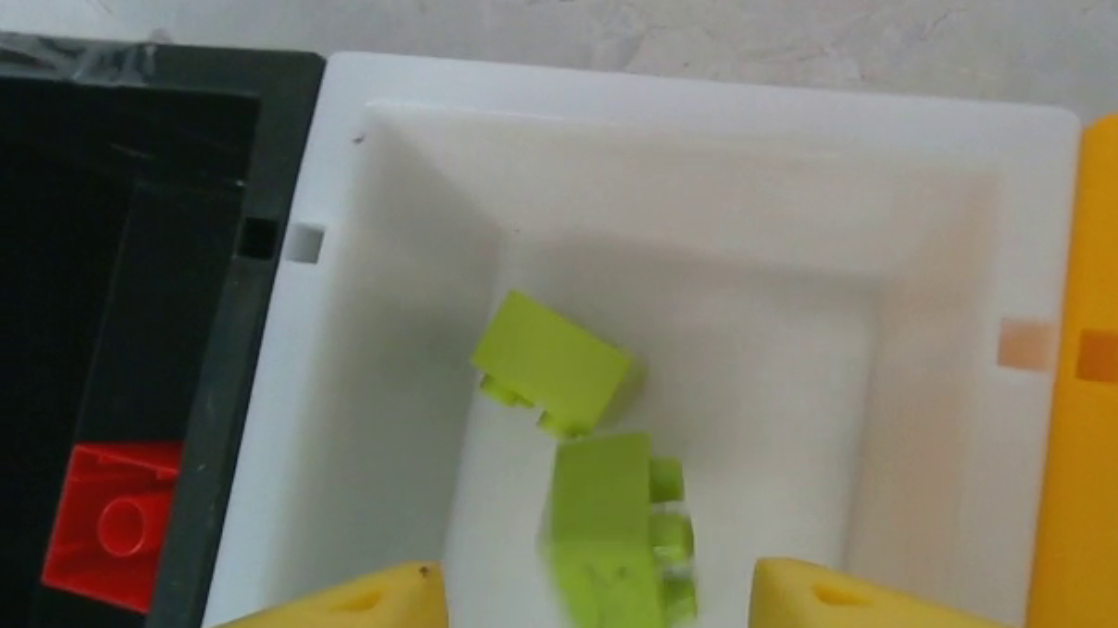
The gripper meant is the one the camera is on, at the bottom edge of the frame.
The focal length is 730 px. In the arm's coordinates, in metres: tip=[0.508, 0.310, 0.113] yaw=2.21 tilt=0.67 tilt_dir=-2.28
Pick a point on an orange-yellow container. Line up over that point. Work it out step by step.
Orange-yellow container: pixel (1113, 360)
Where the gripper would land: (638, 554)
Offset right in the picture ≈ 0.068 m
Offset up in the picture ≈ 0.030 m
Picture right, in the arm's axes = (cos(yaw), sin(yaw)) = (cos(2.21), sin(2.21)) = (-0.597, 0.803)
Picture up, in the arm's axes = (-sin(yaw), cos(yaw)) = (-0.803, -0.597)
Move = offset right × picture right + offset up × picture up = 0.068 × (-0.597, 0.803) + 0.030 × (-0.803, -0.597) = (-0.065, 0.037) m
Goal = tip + move = (0.508, 0.310) + (-0.065, 0.037) = (0.443, 0.347) m
Distance to move = √((-0.065)² + 0.037²) = 0.075 m
Lined up before moving (within 0.02 m)? 0.075 ≥ 0.02, so no
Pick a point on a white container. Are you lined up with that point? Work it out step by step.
White container: pixel (686, 99)
Where the gripper would land: (638, 554)
Offset right in the picture ≈ 0.013 m
Offset up in the picture ≈ 0.073 m
Picture right, in the arm's axes = (cos(yaw), sin(yaw)) = (cos(2.21), sin(2.21)) = (-0.597, 0.803)
Picture up, in the arm's axes = (-sin(yaw), cos(yaw)) = (-0.803, -0.597)
Move = offset right × picture right + offset up × picture up = 0.013 × (-0.597, 0.803) + 0.073 × (-0.803, -0.597) = (-0.066, -0.033) m
Goal = tip + move = (0.508, 0.310) + (-0.066, -0.033) = (0.442, 0.277) m
Distance to move = √((-0.066)² + (-0.033)²) = 0.074 m
Lined up (within 0.02 m)? 0.074 ≥ 0.02, so no
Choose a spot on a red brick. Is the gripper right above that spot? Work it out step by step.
Red brick: pixel (117, 519)
Where the gripper would land: (638, 554)
Offset right in the picture ≈ -0.117 m
Offset up in the picture ≈ 0.006 m
Picture right, in the arm's axes = (cos(yaw), sin(yaw)) = (cos(2.21), sin(2.21)) = (-0.597, 0.803)
Picture up, in the arm's axes = (-sin(yaw), cos(yaw)) = (-0.803, -0.597)
Move = offset right × picture right + offset up × picture up = -0.117 × (-0.597, 0.803) + 0.006 × (-0.803, -0.597) = (0.065, -0.098) m
Goal = tip + move = (0.508, 0.310) + (0.065, -0.098) = (0.573, 0.212) m
Distance to move = √(0.065² + (-0.098)²) = 0.118 m
Lined up (within 0.02 m)? 0.118 ≥ 0.02, so no
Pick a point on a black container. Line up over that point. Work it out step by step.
Black container: pixel (151, 84)
Where the gripper would land: (638, 554)
Offset right in the picture ≈ -0.084 m
Offset up in the picture ≈ 0.086 m
Picture right, in the arm's axes = (cos(yaw), sin(yaw)) = (cos(2.21), sin(2.21)) = (-0.597, 0.803)
Picture up, in the arm's axes = (-sin(yaw), cos(yaw)) = (-0.803, -0.597)
Move = offset right × picture right + offset up × picture up = -0.084 × (-0.597, 0.803) + 0.086 × (-0.803, -0.597) = (-0.019, -0.119) m
Goal = tip + move = (0.508, 0.310) + (-0.019, -0.119) = (0.489, 0.191) m
Distance to move = √((-0.019)² + (-0.119)²) = 0.121 m
Lined up before moving (within 0.02 m)? 0.121 ≥ 0.02, so no
